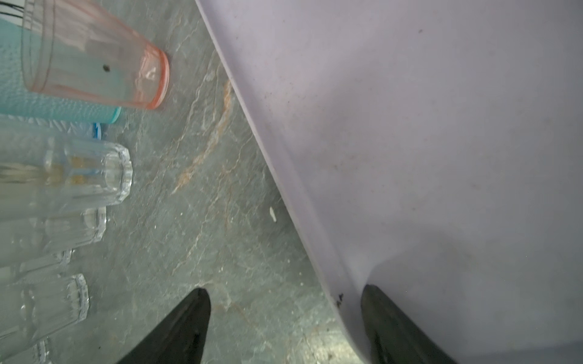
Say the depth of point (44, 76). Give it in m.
Close to 0.130 m.
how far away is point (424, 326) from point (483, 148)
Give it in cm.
Just about 7.3 cm.
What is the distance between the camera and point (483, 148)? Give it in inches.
Its depth is about 3.1 in.
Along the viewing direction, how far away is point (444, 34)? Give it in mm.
About 84 mm.
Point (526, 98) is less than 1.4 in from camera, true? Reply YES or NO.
NO
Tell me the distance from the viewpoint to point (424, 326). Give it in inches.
Roughly 3.4 in from the viewpoint.
